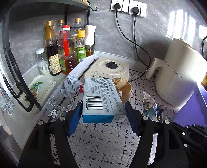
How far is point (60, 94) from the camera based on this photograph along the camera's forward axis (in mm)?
240

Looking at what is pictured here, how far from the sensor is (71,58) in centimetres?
30.2

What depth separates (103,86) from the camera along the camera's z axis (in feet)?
0.49

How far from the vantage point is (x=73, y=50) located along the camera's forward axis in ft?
0.96

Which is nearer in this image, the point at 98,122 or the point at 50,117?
the point at 98,122

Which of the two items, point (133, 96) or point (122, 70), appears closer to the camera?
point (133, 96)

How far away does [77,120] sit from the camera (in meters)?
0.09

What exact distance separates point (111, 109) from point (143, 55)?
39.6 cm

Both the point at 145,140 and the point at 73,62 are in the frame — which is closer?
the point at 145,140

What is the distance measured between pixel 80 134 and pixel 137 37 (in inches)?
18.45

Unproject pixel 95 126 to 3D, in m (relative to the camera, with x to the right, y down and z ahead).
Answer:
(-0.021, 0.117, 0.189)

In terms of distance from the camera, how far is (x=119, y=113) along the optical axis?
0.10 meters

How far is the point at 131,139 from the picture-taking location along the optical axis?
16.4 cm

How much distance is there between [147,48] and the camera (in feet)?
1.16

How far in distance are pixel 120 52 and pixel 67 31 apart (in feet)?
0.98

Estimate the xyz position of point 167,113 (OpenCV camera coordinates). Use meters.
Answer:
(0.255, 0.123, 0.221)

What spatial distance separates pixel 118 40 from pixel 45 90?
413 millimetres

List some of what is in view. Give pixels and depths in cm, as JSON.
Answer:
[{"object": "counter", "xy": [103, 142], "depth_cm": 15.7}, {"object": "blue-and-white cardboard box", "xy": [101, 99], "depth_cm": 12.0}]
